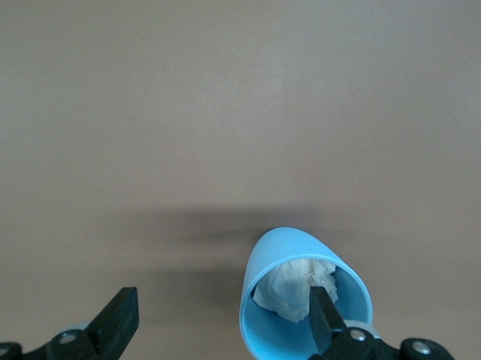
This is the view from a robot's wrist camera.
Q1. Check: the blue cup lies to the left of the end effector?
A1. no

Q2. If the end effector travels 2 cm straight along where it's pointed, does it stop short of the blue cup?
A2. yes

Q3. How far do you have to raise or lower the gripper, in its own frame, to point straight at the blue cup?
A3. Moving 4.9 cm down aligns it.

